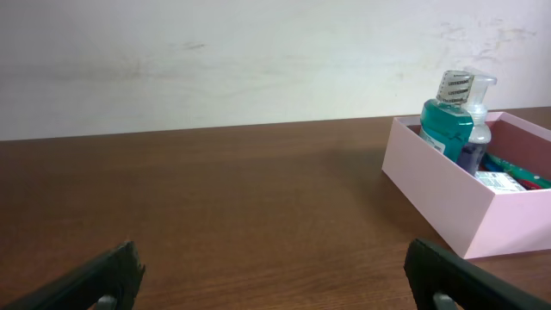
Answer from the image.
Q: Please say if the teal bottle is on the left or right of the tool.
A: Right.
Q: In the direction the gripper is pointing, how far off is the container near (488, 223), in inches?
A: Roughly 5.9 inches.
Q: I need the approach-axis distance from the fingertips to the teal bottle. Use inches.
A: Roughly 9.6 inches.
Q: I'm aiming for the container: left or right from here?
A: Right.
